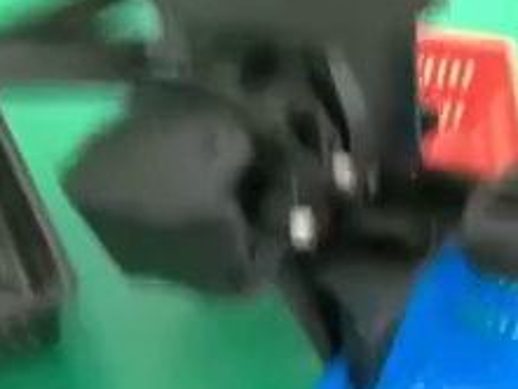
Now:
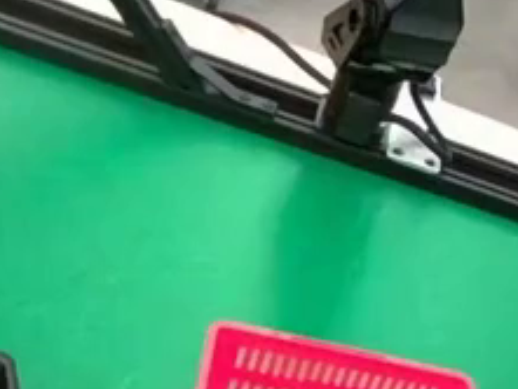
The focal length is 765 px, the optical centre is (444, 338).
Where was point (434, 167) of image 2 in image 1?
out of view
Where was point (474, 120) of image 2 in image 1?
out of view
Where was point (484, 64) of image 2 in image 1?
out of view
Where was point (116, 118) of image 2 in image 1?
out of view
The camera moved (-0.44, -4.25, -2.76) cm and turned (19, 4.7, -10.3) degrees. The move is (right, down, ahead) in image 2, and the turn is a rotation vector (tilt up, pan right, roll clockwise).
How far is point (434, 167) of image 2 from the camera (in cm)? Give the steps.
In image 1: out of view, so can't triangulate
Estimated depth: about 66.5 cm
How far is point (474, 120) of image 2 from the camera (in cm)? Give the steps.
In image 1: out of view, so can't triangulate
Estimated depth: about 78.5 cm
